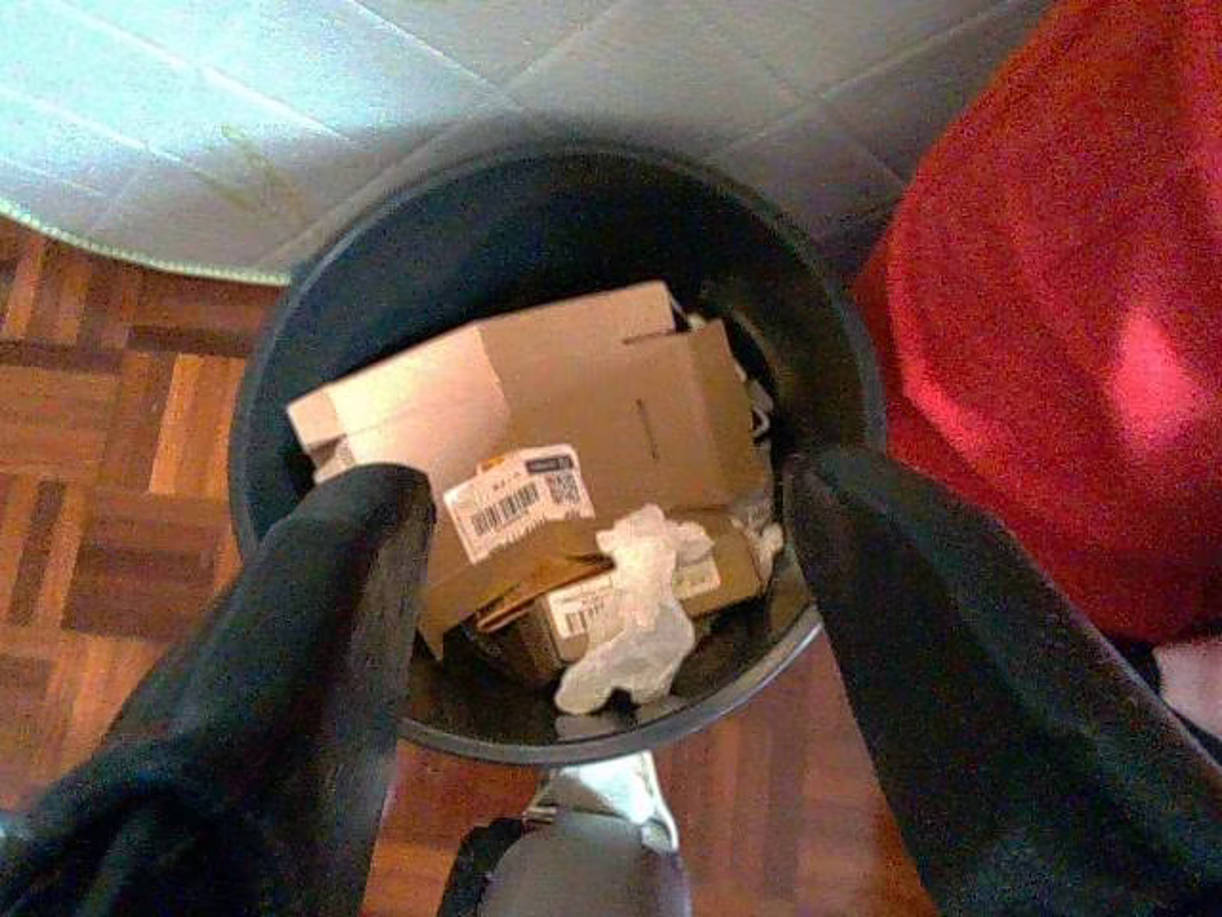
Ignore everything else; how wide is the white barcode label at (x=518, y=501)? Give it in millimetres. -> roughly 48mm
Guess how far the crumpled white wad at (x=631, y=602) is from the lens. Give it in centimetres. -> roughly 40.6cm
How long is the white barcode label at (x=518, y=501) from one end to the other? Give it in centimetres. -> roughly 7.8cm
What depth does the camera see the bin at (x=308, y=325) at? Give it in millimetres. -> roughly 403mm
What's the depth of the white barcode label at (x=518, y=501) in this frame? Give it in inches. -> roughly 17.3in
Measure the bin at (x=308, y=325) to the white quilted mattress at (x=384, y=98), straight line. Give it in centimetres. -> roughly 12.2cm
